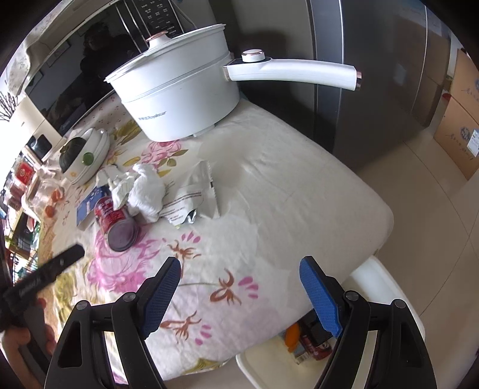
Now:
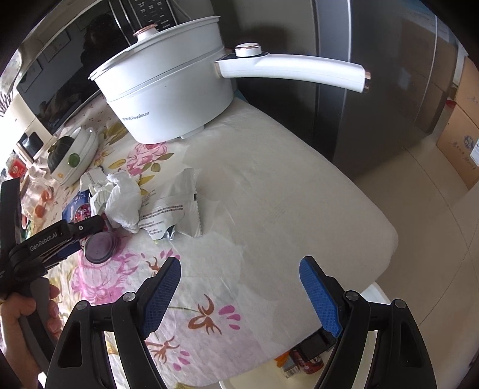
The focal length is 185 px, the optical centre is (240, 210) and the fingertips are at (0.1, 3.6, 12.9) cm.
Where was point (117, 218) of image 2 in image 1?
[144, 205]
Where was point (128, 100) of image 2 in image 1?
[146, 101]
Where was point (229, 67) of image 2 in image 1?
[237, 71]
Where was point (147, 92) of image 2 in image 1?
[164, 93]
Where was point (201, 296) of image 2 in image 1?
[222, 270]
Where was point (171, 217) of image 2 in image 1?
[192, 202]
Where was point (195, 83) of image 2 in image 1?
[206, 86]
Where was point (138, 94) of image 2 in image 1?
[155, 96]
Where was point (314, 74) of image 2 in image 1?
[313, 75]
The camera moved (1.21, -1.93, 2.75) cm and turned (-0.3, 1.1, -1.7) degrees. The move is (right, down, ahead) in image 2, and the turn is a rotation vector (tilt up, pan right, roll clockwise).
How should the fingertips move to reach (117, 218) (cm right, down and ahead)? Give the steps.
In image 1: (144, 205)
Lens distortion: too large to triangulate
Depth ≈ 17.2 cm
Right of the camera ≈ -13.6 cm
Down from the camera ≈ 0.9 cm
From the fingertips = (right, down, depth) - fingertips = (-13.6, 0.9, 17.2) - (0.1, 3.6, 12.9) = (-13.7, -2.7, 4.3) cm
If I closed now, would that point be between the fingertips? no
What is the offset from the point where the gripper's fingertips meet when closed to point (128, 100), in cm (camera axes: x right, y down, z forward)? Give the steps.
In image 1: (146, 101)
Lens distortion: too large to triangulate
Depth ≈ 18.8 cm
Right of the camera ≈ -15.5 cm
Down from the camera ≈ -15.2 cm
From the fingertips = (right, down, depth) - fingertips = (-15.5, -15.2, 18.8) - (0.1, 3.6, 12.9) = (-15.6, -18.8, 5.9) cm
If I closed now, would that point be between the fingertips? no
